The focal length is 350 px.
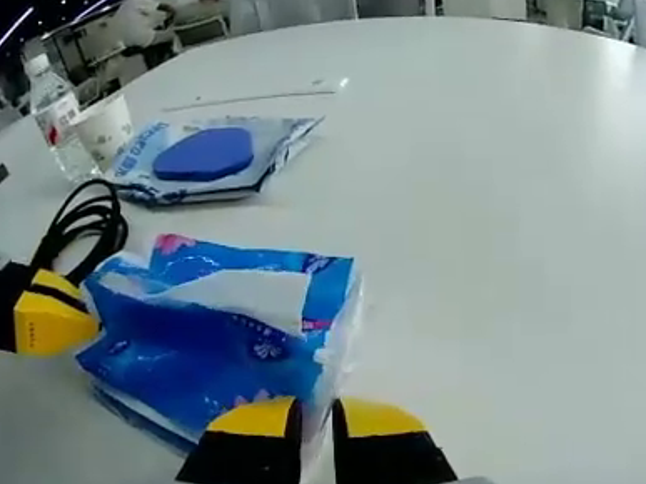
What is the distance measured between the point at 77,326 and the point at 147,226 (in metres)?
0.138

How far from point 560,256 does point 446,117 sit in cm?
19.5

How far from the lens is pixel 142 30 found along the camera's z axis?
2737 mm

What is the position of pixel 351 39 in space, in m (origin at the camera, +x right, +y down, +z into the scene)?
(0.064, -0.427, 0.654)

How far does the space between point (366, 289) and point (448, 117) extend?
22.3 centimetres

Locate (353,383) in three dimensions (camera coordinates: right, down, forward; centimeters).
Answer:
(1.4, 6.5, 15.3)

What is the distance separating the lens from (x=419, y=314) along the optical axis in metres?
0.173

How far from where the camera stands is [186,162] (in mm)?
304

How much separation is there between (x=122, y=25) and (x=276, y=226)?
381.0 centimetres

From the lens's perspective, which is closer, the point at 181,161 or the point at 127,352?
the point at 127,352

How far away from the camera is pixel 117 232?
0.260m

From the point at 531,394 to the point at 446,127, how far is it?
0.250 metres

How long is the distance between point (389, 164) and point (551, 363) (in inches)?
7.51

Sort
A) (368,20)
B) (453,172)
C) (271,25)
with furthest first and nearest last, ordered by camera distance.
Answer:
(271,25) > (368,20) > (453,172)

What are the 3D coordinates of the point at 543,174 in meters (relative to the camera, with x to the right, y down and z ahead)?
(0.174, -0.053, 0.236)

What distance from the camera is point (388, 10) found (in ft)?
3.653

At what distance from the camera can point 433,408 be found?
13.7cm

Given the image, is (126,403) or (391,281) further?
(391,281)

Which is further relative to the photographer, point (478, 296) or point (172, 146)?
point (172, 146)

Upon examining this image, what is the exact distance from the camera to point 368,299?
7.26 inches

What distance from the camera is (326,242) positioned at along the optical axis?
22.1cm

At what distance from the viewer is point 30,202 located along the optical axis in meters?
0.387

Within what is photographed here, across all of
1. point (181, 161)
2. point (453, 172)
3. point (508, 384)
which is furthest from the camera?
point (181, 161)
